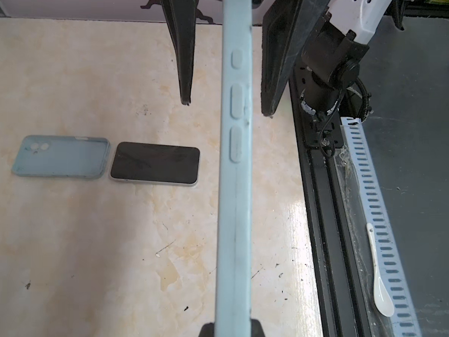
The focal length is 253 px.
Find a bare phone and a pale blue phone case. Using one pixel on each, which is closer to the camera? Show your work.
Bare phone: at (154, 167), depth: about 43.4 cm
Pale blue phone case: at (236, 212), depth: about 7.7 cm
Compare the depths: 7.7 < 43.4
Closer to the camera: pale blue phone case
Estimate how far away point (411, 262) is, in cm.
38.3
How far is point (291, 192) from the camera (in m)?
0.431
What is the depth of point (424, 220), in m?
0.412
